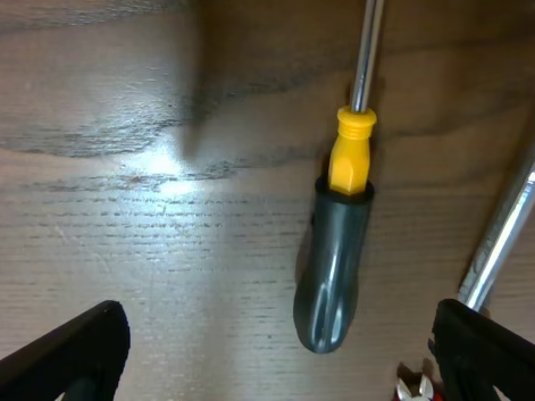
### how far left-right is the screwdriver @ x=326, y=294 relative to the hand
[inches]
0.7 inches right

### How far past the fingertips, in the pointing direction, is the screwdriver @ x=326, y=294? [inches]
Roughly 1.1 inches

